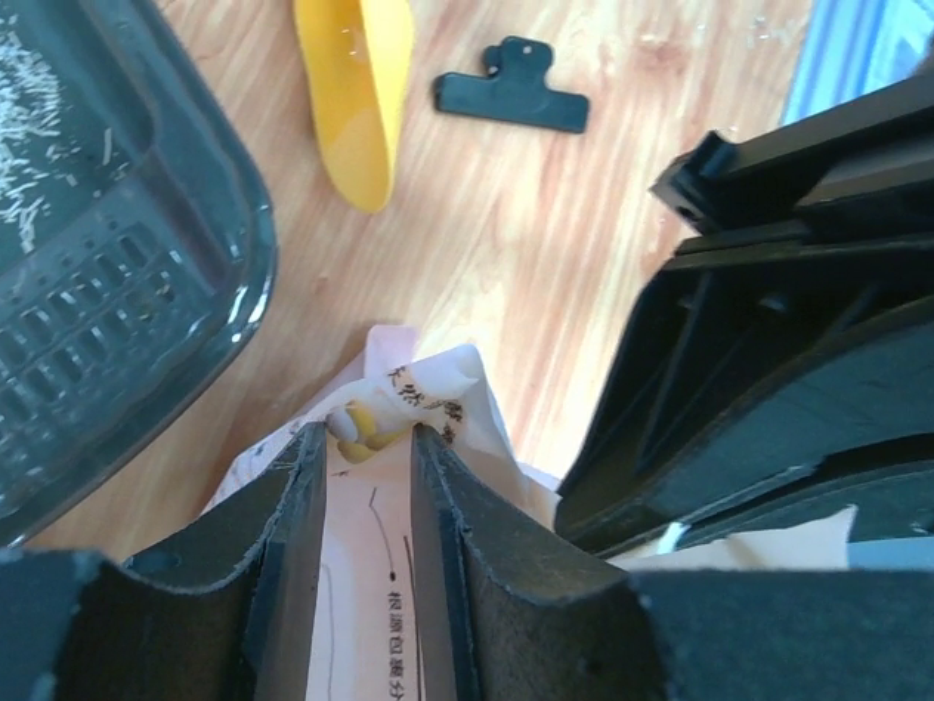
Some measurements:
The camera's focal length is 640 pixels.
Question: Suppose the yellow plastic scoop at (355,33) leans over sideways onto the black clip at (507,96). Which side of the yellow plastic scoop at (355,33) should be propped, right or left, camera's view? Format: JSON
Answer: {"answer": "right"}

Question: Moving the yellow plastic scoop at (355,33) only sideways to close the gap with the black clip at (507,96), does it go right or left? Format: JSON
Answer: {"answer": "right"}

